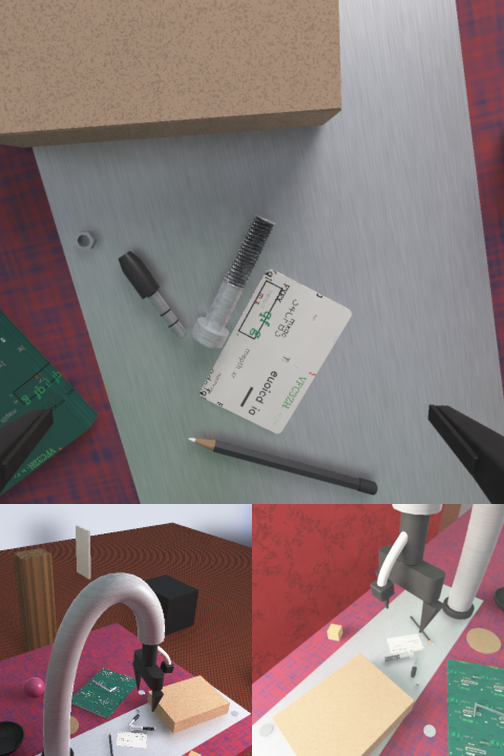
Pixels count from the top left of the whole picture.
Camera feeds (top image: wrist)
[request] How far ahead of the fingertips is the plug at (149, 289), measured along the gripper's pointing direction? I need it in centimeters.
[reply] Approximately 11.6 cm
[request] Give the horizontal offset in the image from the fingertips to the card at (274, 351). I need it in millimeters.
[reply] 19 mm right
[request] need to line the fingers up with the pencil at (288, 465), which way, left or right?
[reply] Right
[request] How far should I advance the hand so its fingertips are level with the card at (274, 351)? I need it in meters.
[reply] Approximately 0.124 m
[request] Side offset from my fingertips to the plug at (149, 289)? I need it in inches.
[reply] 1.9 in left
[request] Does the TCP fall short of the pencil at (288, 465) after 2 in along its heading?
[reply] Yep
